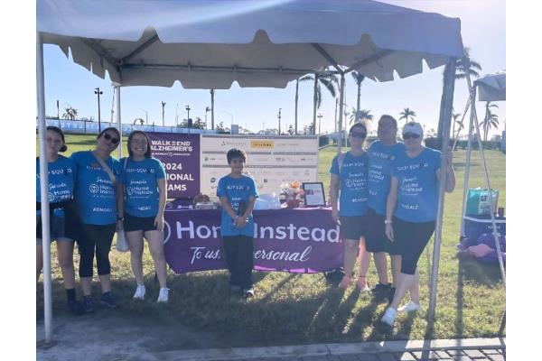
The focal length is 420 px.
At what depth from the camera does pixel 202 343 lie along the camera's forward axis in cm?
338

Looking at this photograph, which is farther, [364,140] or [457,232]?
[457,232]

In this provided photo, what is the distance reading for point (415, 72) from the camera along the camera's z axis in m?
4.58

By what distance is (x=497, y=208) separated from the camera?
21.5 feet

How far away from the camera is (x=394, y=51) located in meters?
4.51

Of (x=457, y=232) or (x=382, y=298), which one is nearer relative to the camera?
(x=382, y=298)

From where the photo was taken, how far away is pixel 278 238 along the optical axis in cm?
466

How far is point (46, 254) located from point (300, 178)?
4.08 metres

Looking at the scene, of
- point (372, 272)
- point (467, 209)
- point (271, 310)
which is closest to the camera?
point (271, 310)

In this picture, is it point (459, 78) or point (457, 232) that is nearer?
point (459, 78)

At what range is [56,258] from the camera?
556cm

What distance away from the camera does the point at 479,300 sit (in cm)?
445

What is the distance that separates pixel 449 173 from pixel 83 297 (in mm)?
3459

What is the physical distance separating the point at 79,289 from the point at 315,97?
448cm

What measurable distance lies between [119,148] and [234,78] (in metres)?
1.98

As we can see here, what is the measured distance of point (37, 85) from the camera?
3084 millimetres

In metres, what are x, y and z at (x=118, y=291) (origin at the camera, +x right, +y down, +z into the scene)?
(-1.58, 1.16, 4.39)

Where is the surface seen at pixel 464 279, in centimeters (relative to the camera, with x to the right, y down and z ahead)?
(234, 119, 510)

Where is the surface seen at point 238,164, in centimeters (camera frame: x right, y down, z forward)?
(-32, -15, 408)

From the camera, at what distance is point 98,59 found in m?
5.23

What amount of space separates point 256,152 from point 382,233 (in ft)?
9.71

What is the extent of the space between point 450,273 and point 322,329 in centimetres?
243

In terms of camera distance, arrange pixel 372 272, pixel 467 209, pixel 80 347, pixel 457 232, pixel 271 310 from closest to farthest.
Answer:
pixel 80 347, pixel 271 310, pixel 372 272, pixel 467 209, pixel 457 232
